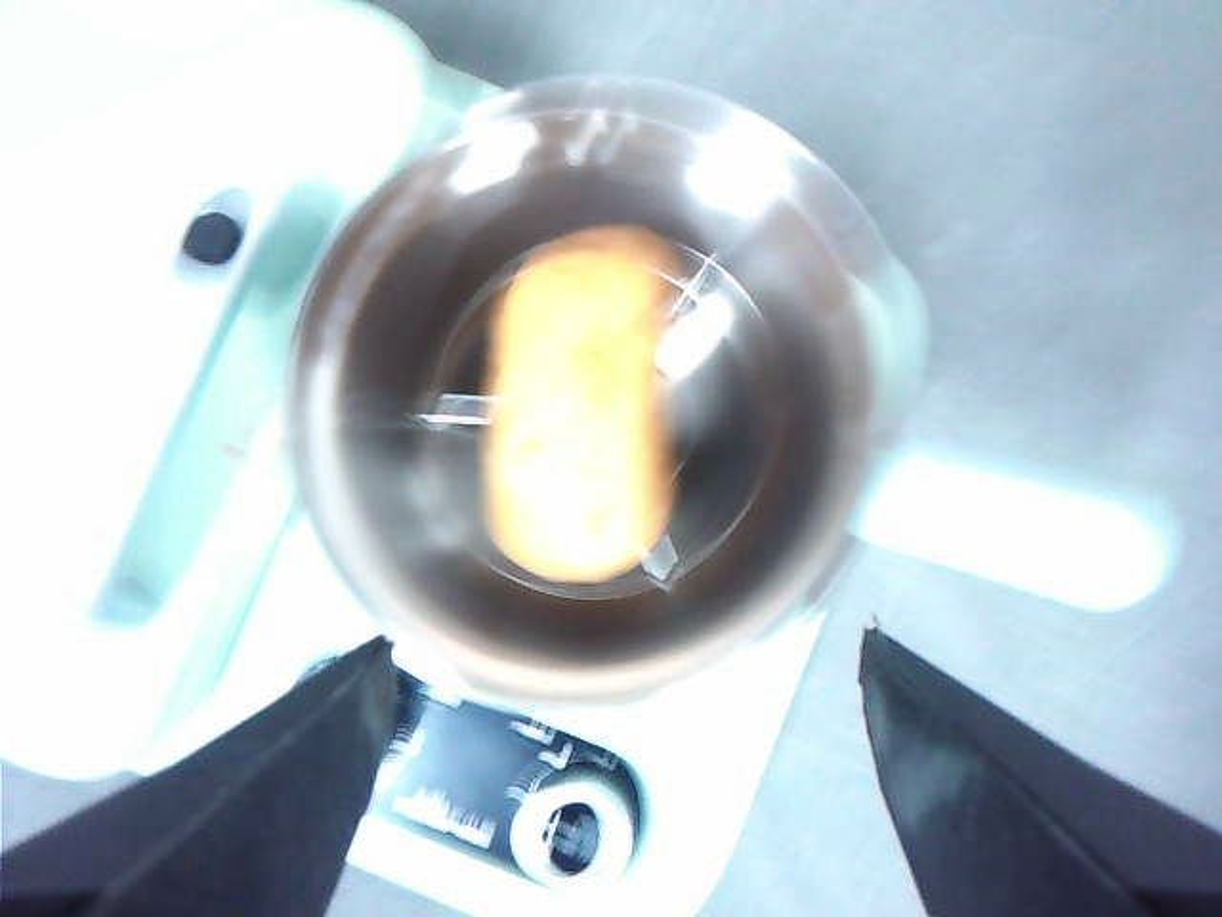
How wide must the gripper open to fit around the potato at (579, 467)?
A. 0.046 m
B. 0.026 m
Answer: A. 0.046 m
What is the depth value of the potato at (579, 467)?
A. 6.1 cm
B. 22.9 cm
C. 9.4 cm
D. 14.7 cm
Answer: B. 22.9 cm
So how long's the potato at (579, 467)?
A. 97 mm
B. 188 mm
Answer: A. 97 mm
